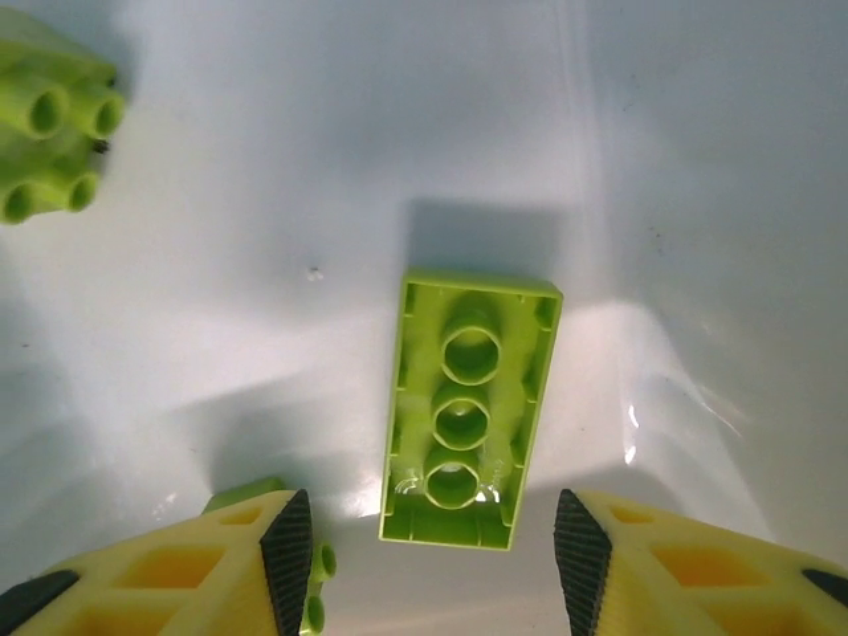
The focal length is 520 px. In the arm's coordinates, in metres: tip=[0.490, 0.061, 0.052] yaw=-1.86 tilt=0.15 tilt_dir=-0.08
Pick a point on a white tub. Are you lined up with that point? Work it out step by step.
White tub: at (689, 199)
Spot straight below the gripper: (436, 445)
Gap right in the picture ≈ 0.052 m
Gap up in the picture ≈ 0.052 m
Picture right, in the arm's axes = (cos(yaw), sin(yaw)) = (cos(-1.86), sin(-1.86)) = (-0.285, -0.958)
Picture up, in the arm's axes = (-sin(yaw), cos(yaw)) = (0.958, -0.285)
Move = gap right × picture right + gap up × picture up = 0.052 × (-0.285, -0.958) + 0.052 × (0.958, -0.285) = (0.035, -0.065) m
Goal = tip + move = (0.490, 0.061) + (0.035, -0.065) = (0.525, -0.004) m
Length of the move = √(0.035² + (-0.065)²) = 0.074 m
Lined up (within 0.02 m)? 0.074 ≥ 0.02, so no
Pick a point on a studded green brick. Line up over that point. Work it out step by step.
Studded green brick: at (53, 146)
Spot straight below the gripper: (436, 445)
Gap right in the picture ≈ -0.068 m
Gap up in the picture ≈ 0.064 m
Picture right, in the arm's axes = (cos(yaw), sin(yaw)) = (cos(-1.86), sin(-1.86)) = (-0.285, -0.958)
Picture up, in the arm's axes = (-sin(yaw), cos(yaw)) = (0.958, -0.285)
Move = gap right × picture right + gap up × picture up = -0.068 × (-0.285, -0.958) + 0.064 × (0.958, -0.285) = (0.081, 0.047) m
Goal = tip + move = (0.490, 0.061) + (0.081, 0.047) = (0.571, 0.108) m
Length of the move = √(0.081² + 0.047²) = 0.094 m
Lined up to begin with (within 0.02 m)? 0.094 ≥ 0.02, so no
